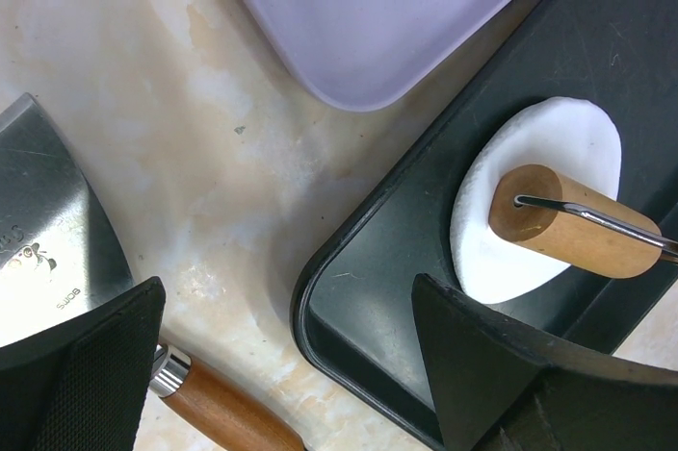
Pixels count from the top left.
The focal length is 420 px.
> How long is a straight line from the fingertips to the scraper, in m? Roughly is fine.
Approx. 0.10 meters
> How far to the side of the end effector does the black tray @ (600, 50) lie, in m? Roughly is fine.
0.17 meters right
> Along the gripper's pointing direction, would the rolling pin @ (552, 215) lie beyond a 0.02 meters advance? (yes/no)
Yes
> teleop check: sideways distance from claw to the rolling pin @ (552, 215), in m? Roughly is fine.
0.12 meters right
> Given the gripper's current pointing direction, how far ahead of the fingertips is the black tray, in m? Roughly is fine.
Approx. 0.14 meters
